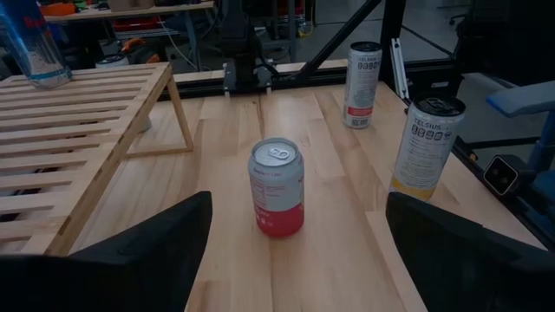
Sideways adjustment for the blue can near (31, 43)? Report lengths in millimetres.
333 mm left
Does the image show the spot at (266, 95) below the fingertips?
no
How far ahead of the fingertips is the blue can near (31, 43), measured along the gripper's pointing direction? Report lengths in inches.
11.5 in
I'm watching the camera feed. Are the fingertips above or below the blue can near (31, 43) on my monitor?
below
